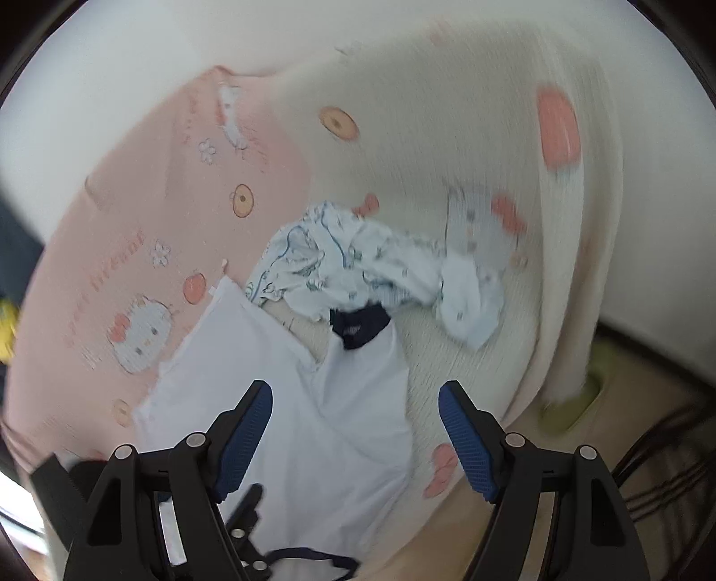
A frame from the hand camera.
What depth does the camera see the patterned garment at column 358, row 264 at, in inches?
12 in

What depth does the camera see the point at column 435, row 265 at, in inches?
10 in

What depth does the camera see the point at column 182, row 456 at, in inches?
2 in

